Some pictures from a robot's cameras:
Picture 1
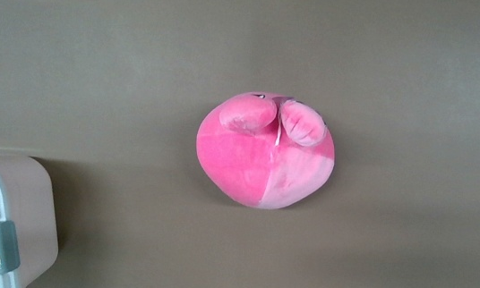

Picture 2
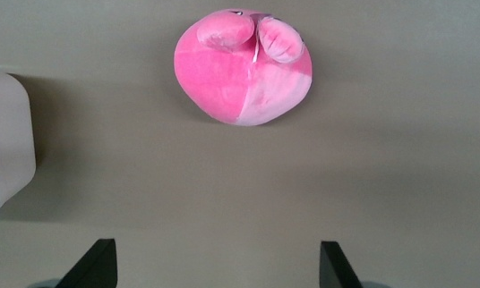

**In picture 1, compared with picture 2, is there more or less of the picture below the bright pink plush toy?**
less

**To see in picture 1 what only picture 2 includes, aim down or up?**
down

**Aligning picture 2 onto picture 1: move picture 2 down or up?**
down

